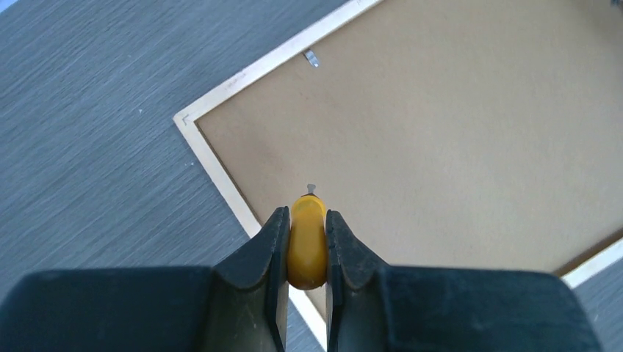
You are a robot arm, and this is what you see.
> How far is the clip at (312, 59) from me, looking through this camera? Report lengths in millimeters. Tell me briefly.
Close to 296 millimetres.
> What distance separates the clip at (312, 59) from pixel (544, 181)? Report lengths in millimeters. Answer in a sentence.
I get 248 millimetres.
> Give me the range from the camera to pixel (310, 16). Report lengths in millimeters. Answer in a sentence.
It's 303 millimetres away.
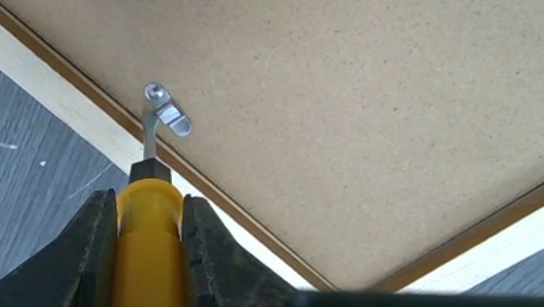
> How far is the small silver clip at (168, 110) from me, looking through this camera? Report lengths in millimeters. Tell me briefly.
Close to 215 millimetres.
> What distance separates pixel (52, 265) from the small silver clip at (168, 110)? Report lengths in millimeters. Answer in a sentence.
I get 129 millimetres.
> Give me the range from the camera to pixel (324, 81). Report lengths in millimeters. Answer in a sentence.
It's 207 millimetres away.
